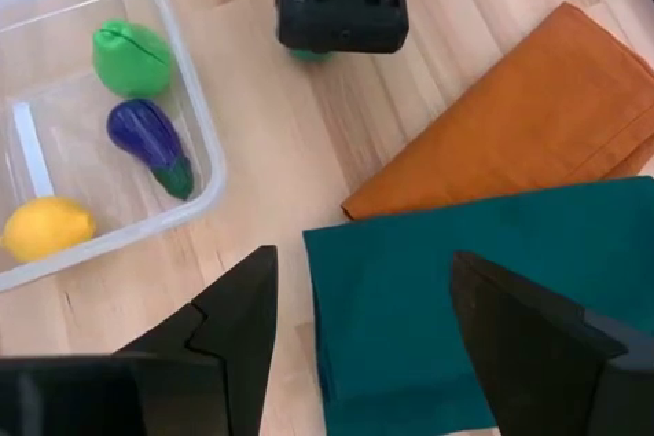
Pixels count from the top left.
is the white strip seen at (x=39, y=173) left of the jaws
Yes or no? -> yes
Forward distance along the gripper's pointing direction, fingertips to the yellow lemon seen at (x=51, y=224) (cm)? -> approximately 13.9 centimetres
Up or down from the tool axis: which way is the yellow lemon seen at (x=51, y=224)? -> down
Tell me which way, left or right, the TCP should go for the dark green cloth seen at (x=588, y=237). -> right
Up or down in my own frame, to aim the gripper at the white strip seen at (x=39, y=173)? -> down
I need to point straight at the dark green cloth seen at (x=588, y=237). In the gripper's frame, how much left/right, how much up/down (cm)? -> right 16.0 centimetres, down 6.9 centimetres
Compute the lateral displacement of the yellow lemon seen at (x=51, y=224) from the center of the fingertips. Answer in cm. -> left 16.6 centimetres
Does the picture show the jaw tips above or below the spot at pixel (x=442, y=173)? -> below
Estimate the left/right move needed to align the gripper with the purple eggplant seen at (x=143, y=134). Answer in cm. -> left 12.0 centimetres
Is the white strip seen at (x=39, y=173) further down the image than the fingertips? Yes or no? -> no
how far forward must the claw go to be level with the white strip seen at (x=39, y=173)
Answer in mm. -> approximately 196 millimetres
